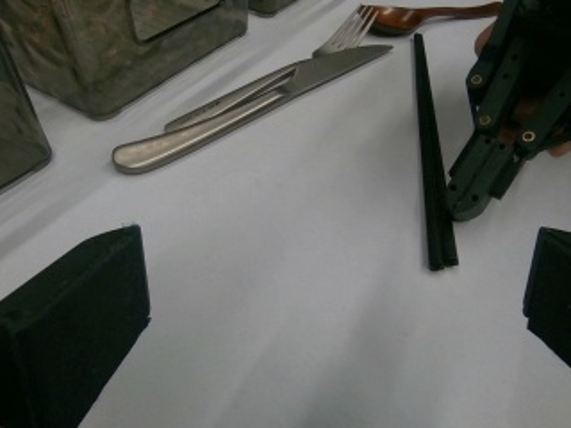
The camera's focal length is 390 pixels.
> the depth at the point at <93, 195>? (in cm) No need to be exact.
19
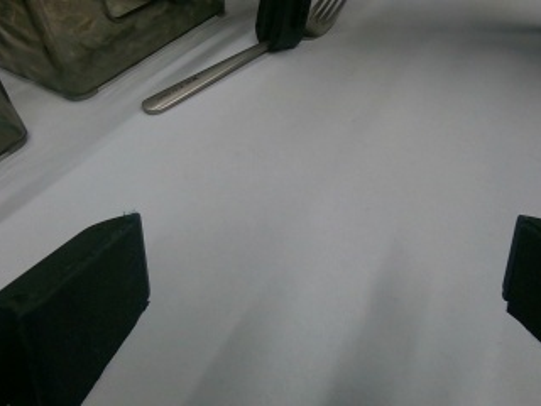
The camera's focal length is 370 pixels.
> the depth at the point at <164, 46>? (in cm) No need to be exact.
25
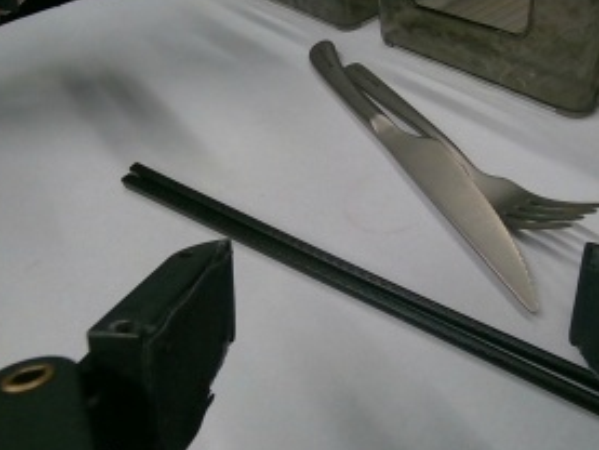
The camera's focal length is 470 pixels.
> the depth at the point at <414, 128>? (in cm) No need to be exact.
23
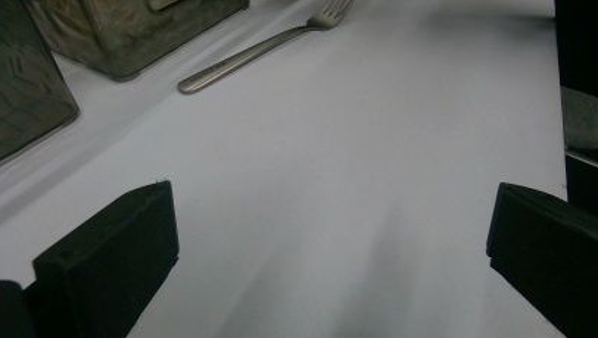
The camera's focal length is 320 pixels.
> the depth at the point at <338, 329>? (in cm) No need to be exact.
12
